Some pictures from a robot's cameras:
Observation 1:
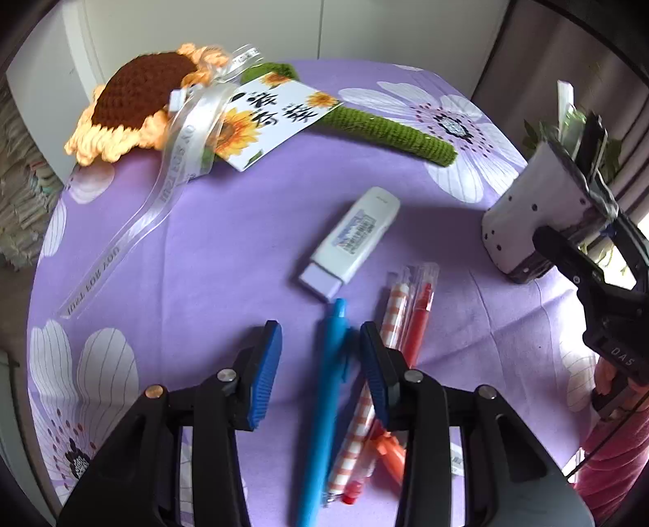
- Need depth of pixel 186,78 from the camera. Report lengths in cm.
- About 16.1 cm.
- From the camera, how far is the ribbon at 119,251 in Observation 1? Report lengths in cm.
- About 13.7 cm.
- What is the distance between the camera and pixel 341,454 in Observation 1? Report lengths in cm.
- About 9.3 cm.
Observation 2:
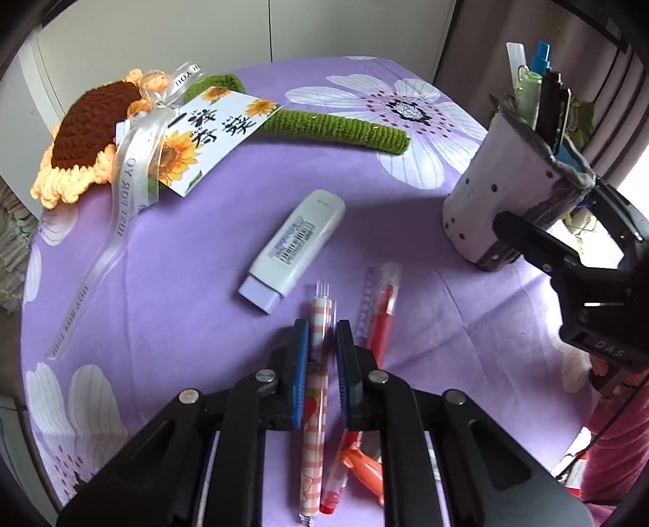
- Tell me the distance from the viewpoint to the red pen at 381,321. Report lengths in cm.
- About 12.6 cm.
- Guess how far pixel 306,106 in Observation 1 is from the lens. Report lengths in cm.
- About 17.4 cm.
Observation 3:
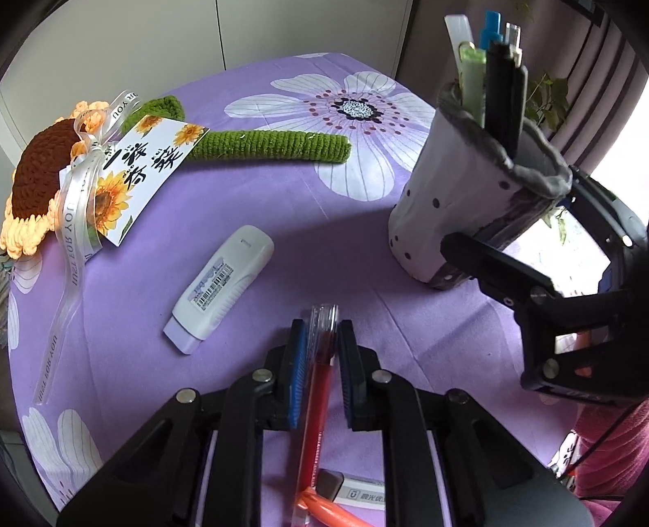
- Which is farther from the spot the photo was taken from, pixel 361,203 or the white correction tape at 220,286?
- Pixel 361,203.
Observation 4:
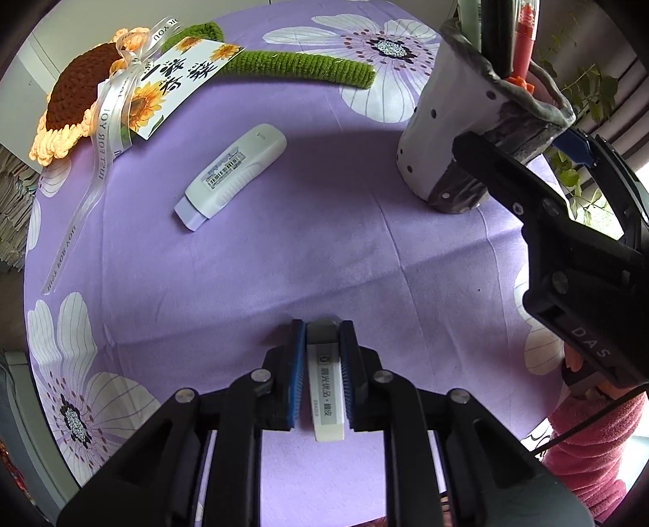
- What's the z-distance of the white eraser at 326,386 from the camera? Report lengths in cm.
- About 10.9 cm.
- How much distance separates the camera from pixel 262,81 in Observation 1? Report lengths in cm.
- About 18.3 cm.
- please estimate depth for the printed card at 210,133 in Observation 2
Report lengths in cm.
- About 15.7 cm.
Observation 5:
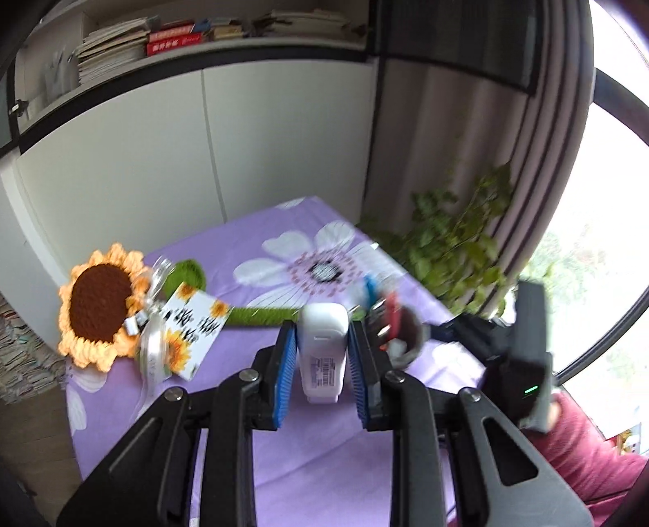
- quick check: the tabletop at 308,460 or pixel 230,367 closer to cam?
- The tabletop at 308,460.
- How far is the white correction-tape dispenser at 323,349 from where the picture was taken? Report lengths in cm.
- About 11.4 cm.
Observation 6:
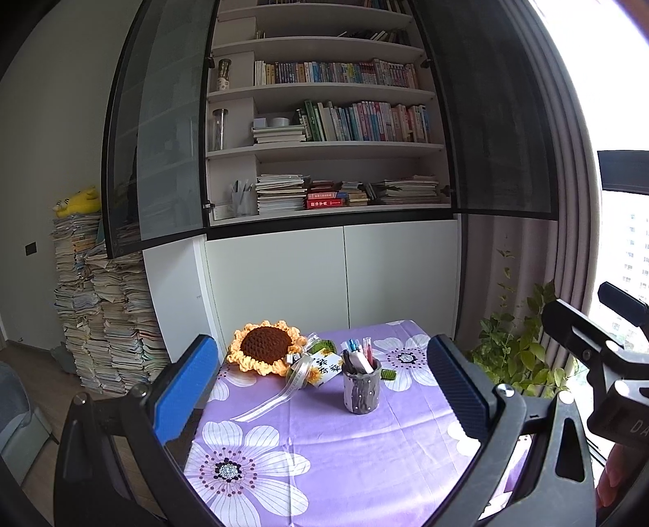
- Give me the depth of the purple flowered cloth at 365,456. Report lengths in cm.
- About 31.0 cm.
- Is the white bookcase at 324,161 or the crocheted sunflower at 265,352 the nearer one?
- The crocheted sunflower.
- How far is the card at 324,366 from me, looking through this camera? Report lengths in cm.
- About 53.7 cm.
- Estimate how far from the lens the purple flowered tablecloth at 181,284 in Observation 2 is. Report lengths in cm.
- About 13.3 cm.
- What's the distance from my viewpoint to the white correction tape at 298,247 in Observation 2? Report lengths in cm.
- About 13.0 cm.
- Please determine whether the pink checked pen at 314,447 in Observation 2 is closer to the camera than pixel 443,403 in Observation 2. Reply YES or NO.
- NO.
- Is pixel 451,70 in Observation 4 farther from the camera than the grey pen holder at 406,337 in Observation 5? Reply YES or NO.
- NO.
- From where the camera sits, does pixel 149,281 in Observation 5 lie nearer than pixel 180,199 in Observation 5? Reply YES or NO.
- YES.
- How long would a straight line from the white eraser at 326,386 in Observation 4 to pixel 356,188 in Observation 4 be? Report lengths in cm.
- About 11.0 cm.
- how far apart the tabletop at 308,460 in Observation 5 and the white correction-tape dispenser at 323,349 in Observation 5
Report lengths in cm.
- About 17.8 cm.
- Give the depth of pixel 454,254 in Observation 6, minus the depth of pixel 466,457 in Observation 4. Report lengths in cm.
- 96.5 cm.
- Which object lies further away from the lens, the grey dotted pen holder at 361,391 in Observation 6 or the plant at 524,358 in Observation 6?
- The plant.
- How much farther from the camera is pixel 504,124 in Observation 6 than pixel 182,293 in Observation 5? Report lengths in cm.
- 31.1 cm.
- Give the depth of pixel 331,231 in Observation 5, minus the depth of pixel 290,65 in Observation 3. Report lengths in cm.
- 17.2 cm.
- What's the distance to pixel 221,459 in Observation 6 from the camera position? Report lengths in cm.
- About 29.5 cm.
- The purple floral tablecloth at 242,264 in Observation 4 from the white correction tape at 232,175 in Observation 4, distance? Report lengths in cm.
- About 5.0 cm.
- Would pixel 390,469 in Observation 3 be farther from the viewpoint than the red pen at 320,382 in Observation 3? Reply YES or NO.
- NO.
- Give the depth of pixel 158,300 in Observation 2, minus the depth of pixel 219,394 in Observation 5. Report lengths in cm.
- 6.2 cm.
